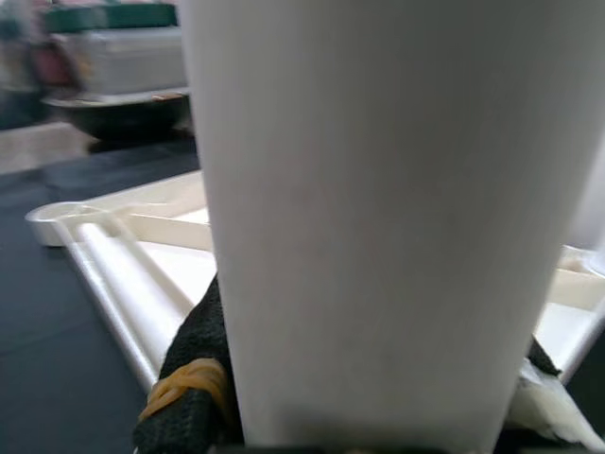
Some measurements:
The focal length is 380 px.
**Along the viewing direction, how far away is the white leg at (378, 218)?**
Somewhere near 49 mm.

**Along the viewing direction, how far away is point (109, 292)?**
Somewhere near 317 mm.

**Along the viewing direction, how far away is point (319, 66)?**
Somewhere near 45 mm.

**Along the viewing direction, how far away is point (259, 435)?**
Somewhere near 65 mm.

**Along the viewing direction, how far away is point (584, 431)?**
Somewhere near 63 mm.

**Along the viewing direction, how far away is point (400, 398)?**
Somewhere near 59 mm.

